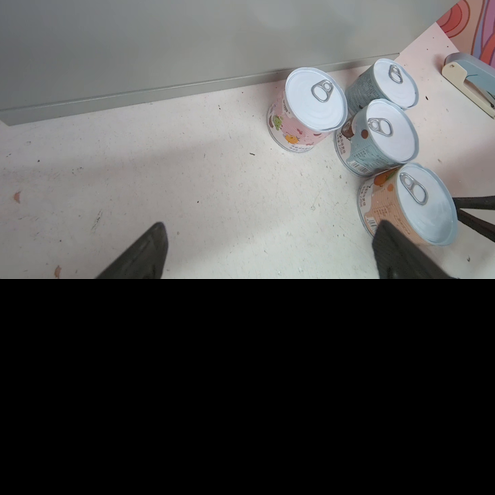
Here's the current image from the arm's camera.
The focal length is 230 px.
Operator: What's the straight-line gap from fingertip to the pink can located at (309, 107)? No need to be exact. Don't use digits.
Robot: one hundred fifty-seven millimetres
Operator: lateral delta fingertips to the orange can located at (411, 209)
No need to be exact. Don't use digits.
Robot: right by one hundred forty millimetres
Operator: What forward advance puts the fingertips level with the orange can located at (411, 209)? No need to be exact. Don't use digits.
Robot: ninety-four millimetres
